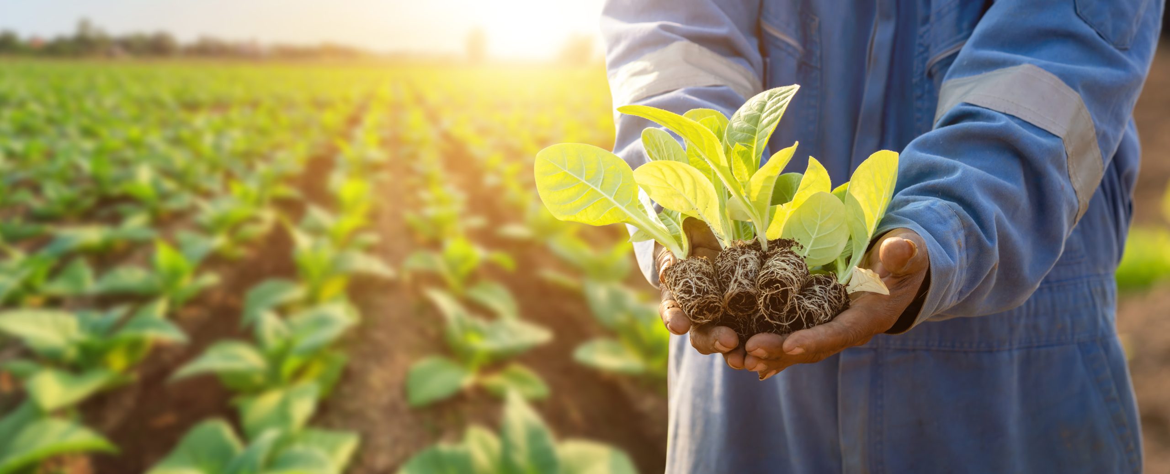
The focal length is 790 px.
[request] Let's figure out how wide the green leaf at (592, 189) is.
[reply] roughly 49 mm
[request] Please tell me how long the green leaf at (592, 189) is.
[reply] Approximately 105 mm.
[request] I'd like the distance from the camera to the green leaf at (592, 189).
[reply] It's about 500 mm away.
